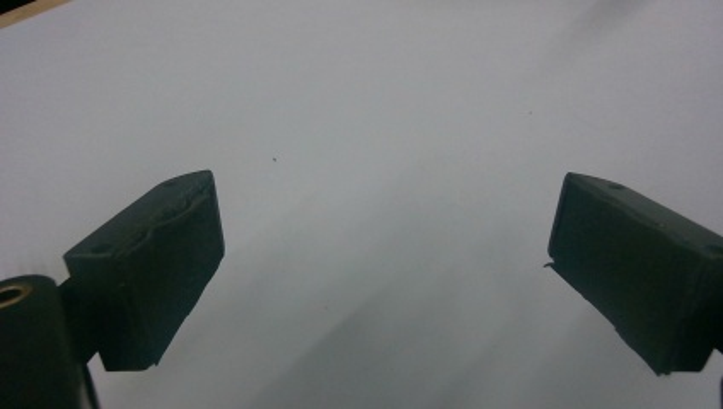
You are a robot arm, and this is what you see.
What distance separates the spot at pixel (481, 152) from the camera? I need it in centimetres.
I'd estimate 16.7 centimetres.
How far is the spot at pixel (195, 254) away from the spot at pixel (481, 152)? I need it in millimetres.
130 millimetres
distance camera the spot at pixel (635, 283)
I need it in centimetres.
Its depth is about 7.1 centimetres.
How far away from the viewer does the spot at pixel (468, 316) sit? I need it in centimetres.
Close to 12.5 centimetres.
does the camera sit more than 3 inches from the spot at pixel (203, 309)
Yes
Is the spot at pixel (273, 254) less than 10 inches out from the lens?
Yes
